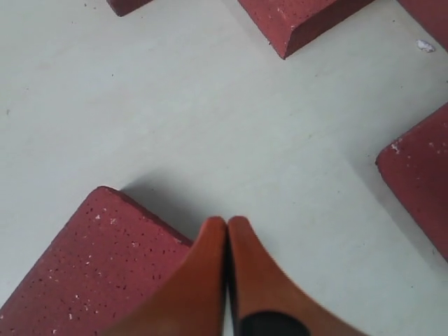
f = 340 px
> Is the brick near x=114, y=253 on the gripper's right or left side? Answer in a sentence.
In this image, the brick near x=114, y=253 sits on the gripper's left.
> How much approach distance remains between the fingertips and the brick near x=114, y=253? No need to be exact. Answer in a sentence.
Only counting the approach direction, the brick near x=114, y=253 is forward of the fingertip plane by 10 cm.
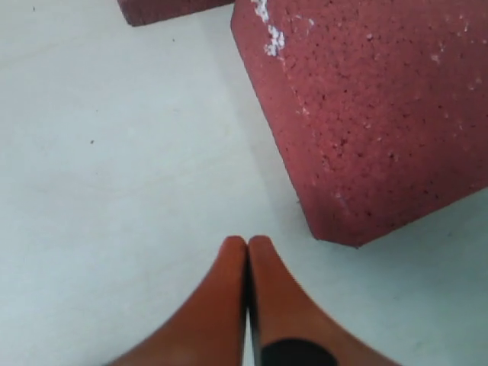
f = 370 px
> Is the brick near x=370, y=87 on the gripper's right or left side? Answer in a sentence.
In this image, the brick near x=370, y=87 sits on the gripper's right.
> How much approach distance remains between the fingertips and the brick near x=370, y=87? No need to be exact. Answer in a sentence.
Only counting the approach direction, the brick near x=370, y=87 is forward of the fingertip plane by 6 cm.
